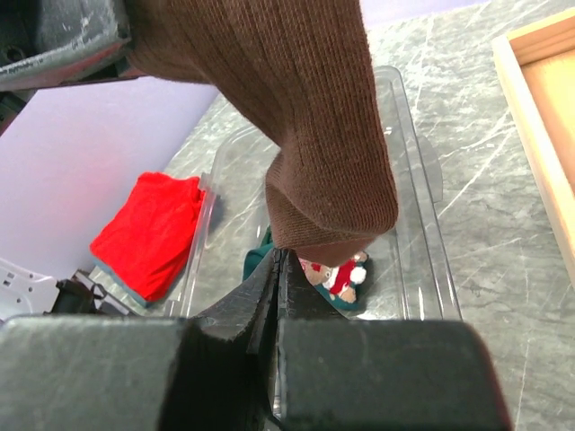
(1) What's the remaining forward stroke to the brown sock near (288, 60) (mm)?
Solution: 13 mm
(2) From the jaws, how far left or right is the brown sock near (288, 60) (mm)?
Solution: 4 mm right
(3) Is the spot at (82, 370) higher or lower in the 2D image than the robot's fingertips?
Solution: lower
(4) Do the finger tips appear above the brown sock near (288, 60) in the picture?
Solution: no
